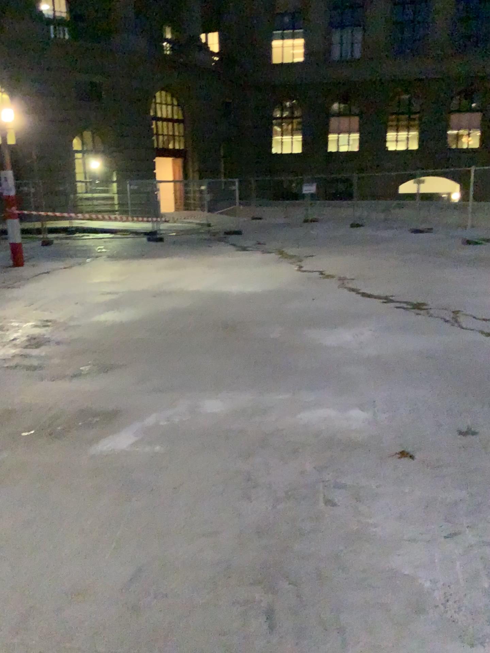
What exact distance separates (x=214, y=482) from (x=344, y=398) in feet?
4.88

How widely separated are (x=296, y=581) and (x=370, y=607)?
283 millimetres

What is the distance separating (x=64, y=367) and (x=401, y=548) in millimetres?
3311

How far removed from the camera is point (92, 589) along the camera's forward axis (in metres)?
2.03

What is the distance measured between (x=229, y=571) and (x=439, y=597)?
0.78 m

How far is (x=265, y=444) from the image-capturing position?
324 centimetres

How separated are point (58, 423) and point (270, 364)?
1.87 meters

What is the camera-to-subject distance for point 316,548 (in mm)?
2252

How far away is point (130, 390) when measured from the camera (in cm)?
413

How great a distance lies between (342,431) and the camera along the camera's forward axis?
3406mm

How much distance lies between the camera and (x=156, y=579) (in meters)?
2.08

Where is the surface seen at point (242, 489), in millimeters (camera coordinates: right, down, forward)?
(-8, 861, 2725)

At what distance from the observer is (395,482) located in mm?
2773

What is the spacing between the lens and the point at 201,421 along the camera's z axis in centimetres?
359

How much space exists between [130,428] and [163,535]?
1.21m

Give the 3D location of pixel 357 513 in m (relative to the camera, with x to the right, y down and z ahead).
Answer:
(0.53, 0.90, 2.50)

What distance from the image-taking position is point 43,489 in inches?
108

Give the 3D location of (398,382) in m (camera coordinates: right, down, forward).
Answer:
(1.22, 0.50, 4.26)
